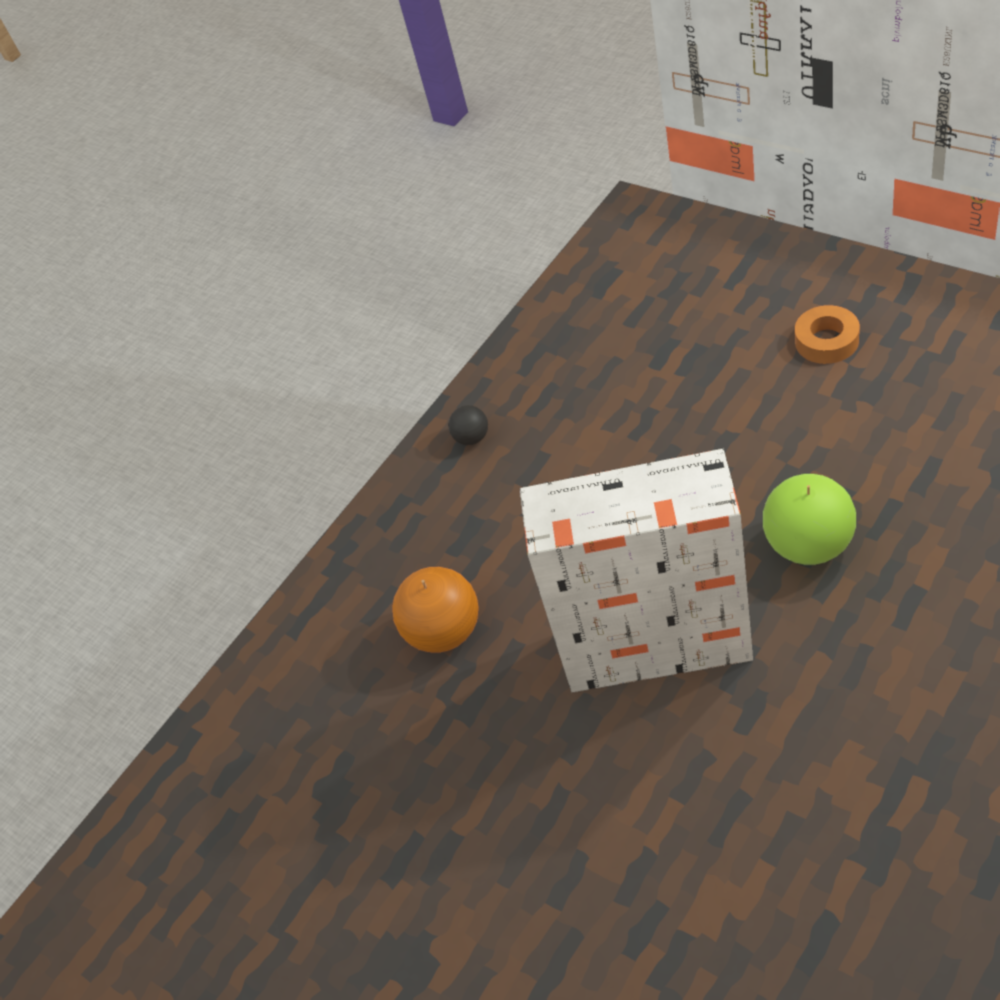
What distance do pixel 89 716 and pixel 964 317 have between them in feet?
4.72

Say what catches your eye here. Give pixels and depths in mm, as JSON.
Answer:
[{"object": "box", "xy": [641, 569], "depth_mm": 929}]

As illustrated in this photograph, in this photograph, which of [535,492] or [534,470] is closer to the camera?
[535,492]

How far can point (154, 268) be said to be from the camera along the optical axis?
2.66m

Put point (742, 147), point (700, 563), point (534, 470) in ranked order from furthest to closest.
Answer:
point (742, 147)
point (534, 470)
point (700, 563)

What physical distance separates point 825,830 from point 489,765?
0.27m

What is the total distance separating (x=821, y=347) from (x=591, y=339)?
23.8 centimetres

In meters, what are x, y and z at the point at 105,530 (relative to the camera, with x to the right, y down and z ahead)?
(-0.701, 0.054, 2.225)

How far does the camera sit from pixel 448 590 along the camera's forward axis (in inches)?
42.16

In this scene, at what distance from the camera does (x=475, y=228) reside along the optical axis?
2529 mm

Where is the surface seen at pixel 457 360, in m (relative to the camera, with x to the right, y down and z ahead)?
(-0.078, -0.257, 2.308)

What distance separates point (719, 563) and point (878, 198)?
684mm

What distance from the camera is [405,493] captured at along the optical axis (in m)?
1.23

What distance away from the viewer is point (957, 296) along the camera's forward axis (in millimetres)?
1246

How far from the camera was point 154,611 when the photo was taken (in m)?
2.09

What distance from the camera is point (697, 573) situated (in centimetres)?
93.9

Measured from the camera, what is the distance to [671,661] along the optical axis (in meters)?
1.03

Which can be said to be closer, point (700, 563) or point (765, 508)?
point (700, 563)
